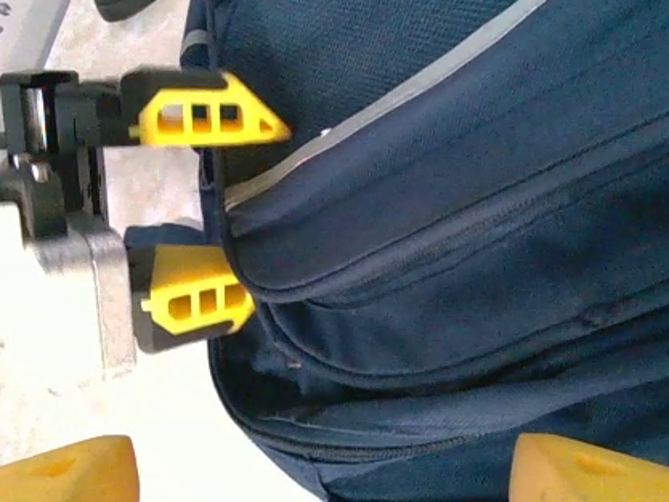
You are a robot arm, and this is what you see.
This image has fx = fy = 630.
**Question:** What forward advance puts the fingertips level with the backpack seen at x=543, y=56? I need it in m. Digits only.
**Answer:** 0.090

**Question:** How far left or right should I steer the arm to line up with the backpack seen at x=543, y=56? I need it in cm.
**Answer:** right 5.5

